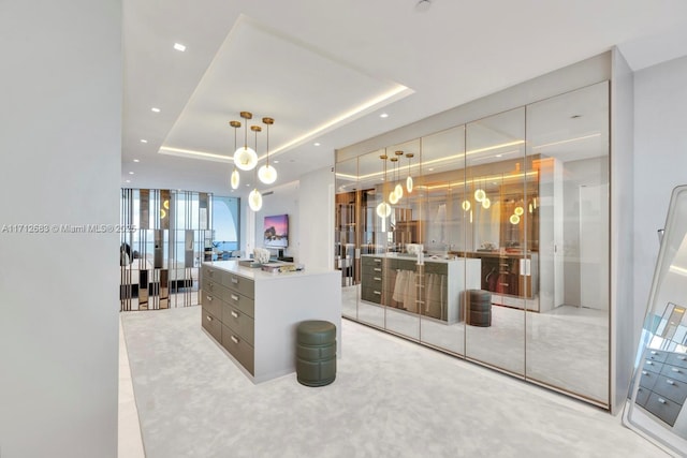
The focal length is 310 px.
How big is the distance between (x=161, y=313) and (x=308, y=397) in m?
4.08

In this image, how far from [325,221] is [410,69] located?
4.14 metres

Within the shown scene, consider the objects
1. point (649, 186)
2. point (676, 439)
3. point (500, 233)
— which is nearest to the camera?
point (676, 439)

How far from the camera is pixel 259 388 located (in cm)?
282

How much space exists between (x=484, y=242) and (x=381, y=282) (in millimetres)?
1889

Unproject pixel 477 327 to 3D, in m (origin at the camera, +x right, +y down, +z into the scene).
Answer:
(1.55, 1.15, 3.58)

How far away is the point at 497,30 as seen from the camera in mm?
2268

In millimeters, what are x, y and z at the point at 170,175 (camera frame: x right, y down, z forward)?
(-4471, -1384, 7945)

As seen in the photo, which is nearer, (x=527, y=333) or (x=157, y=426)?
(x=157, y=426)

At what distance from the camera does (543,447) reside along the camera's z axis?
6.77 feet

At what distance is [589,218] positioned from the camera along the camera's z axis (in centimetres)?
270

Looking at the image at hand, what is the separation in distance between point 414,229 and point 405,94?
6.13 feet

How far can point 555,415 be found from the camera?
245 cm

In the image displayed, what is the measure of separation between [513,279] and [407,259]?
1572mm

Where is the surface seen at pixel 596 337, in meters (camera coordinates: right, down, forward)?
(2.15, 0.92, 2.62)

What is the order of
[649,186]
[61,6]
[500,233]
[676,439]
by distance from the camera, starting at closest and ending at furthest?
[61,6]
[676,439]
[649,186]
[500,233]

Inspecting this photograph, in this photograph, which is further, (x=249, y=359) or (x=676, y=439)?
(x=249, y=359)

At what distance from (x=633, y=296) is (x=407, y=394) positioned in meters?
2.18

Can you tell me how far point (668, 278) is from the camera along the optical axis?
234 centimetres

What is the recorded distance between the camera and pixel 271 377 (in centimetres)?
301

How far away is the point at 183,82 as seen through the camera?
297cm

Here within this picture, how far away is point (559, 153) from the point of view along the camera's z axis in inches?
114
